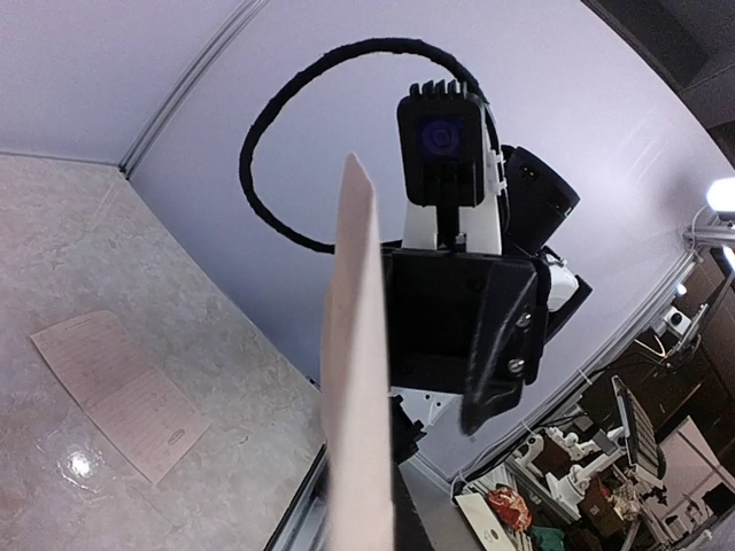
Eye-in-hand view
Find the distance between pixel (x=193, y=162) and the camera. 79.9 cm
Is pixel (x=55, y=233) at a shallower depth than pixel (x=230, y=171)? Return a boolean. true
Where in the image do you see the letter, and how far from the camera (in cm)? (x=116, y=392), 38.3 cm
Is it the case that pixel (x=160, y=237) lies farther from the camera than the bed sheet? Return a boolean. no bed sheet in this image
